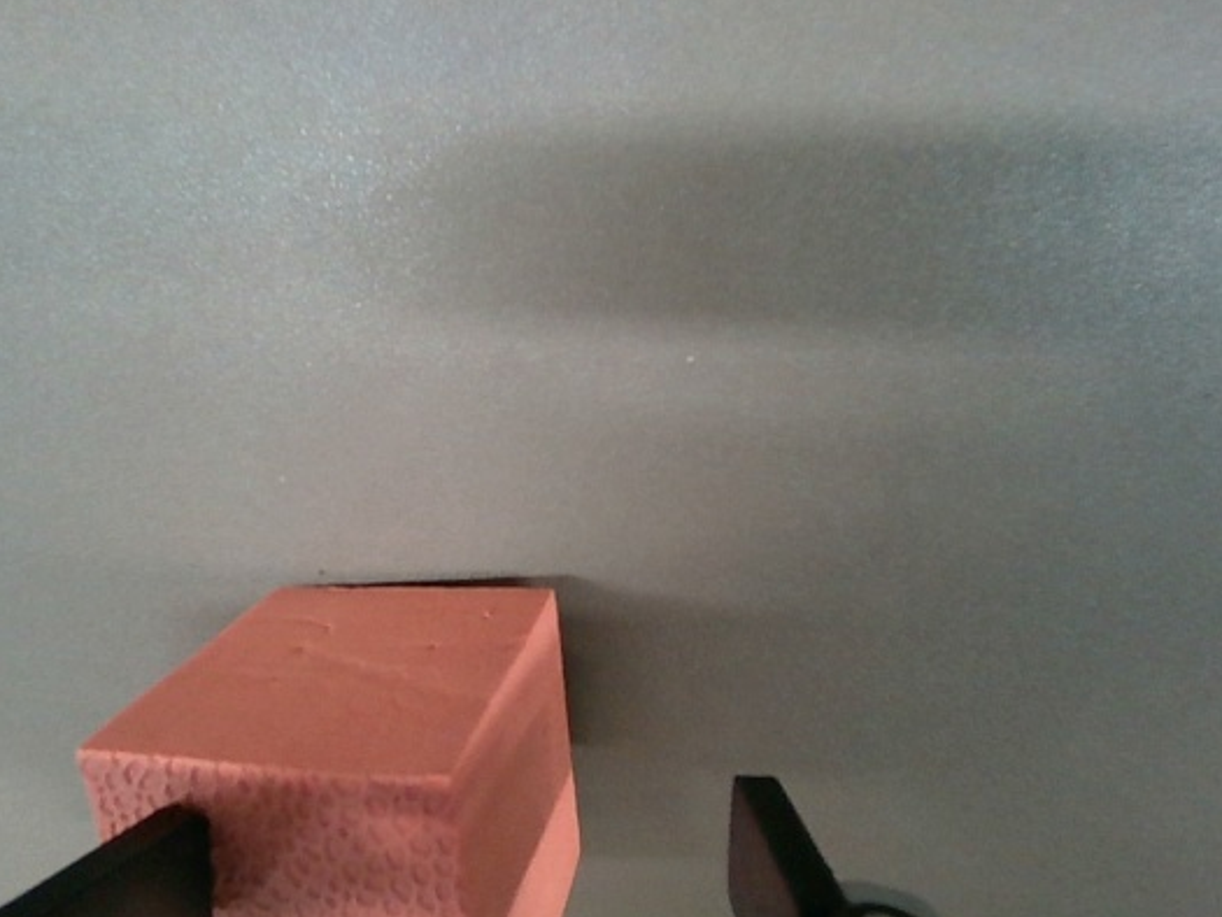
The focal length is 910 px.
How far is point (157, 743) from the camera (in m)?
0.139
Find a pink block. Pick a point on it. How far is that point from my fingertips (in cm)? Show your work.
Where the fingertips would meet: pixel (467, 821), depth ≈ 16.4 cm
Pink block: pixel (364, 738), depth ≈ 13.4 cm
Forward = object depth - fingertip depth = 13.4 - 16.4 = -3.0 cm
Right of the fingertips ≈ -1.3 cm
Down from the fingertips ≈ -2.4 cm
Distance = √(forward² + right² + down²) = √((-3.0)² + (-1.3)² + (-2.4)²) = 4.1 cm
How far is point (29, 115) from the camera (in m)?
0.165
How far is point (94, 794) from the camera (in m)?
0.139
